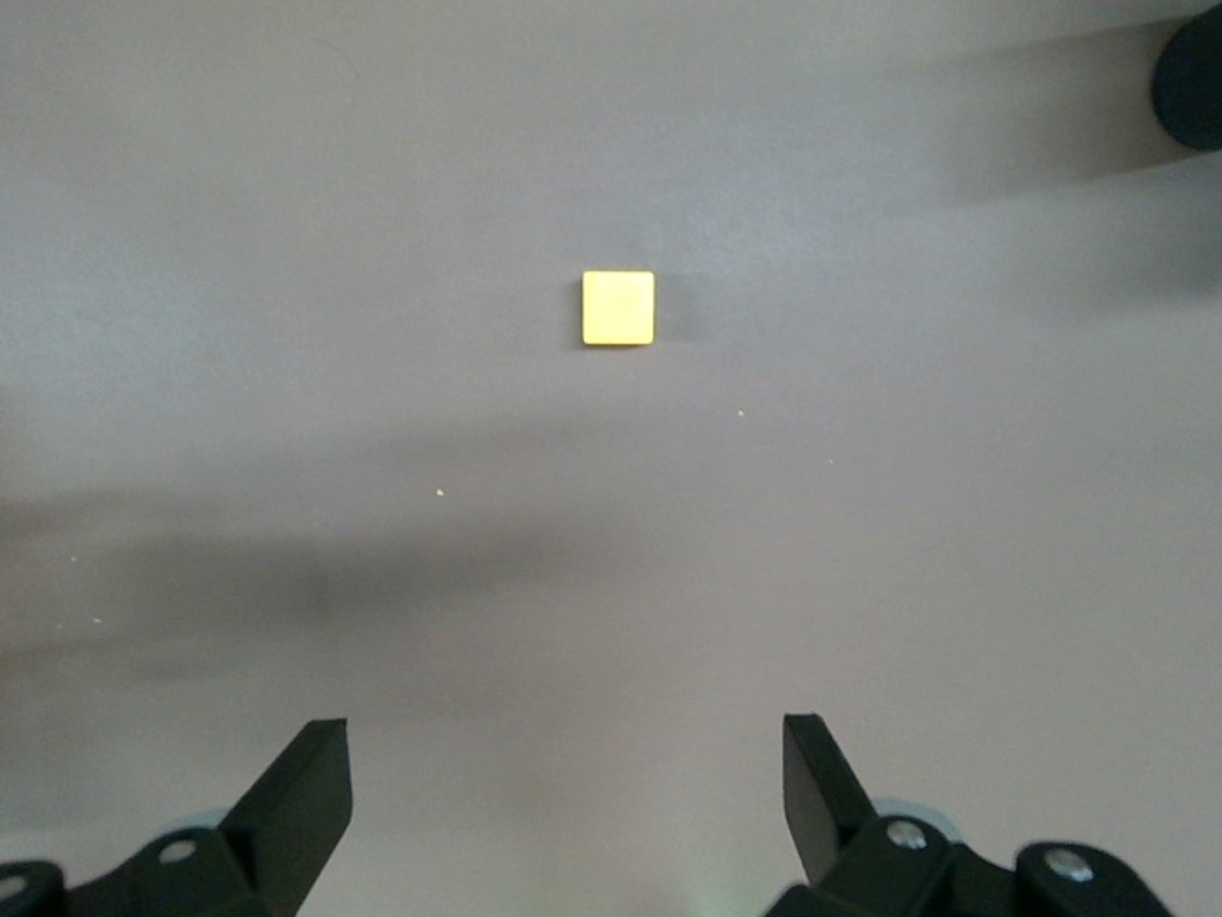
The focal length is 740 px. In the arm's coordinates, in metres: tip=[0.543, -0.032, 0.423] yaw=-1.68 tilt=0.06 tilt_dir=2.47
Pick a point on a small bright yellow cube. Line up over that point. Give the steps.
Small bright yellow cube: at (617, 297)
Spot straight below the gripper: (615, 446)
Gap right in the picture ≈ 0.004 m
Gap up in the picture ≈ 0.112 m
Picture right, in the arm's axes = (cos(yaw), sin(yaw)) = (cos(-1.68), sin(-1.68)) = (-0.109, -0.994)
Picture up, in the arm's axes = (-sin(yaw), cos(yaw)) = (0.994, -0.109)
Move = gap right * picture right + gap up * picture up = 0.004 * (-0.109, -0.994) + 0.112 * (0.994, -0.109) = (0.111, -0.016) m
Goal = tip + move = (0.543, -0.032) + (0.111, -0.016) = (0.654, -0.048) m
Distance to move = sqrt(0.111^2 + (-0.016)^2) = 0.112 m
Lined up before the move (within 0.02 m)? 0.112 >= 0.02, so no
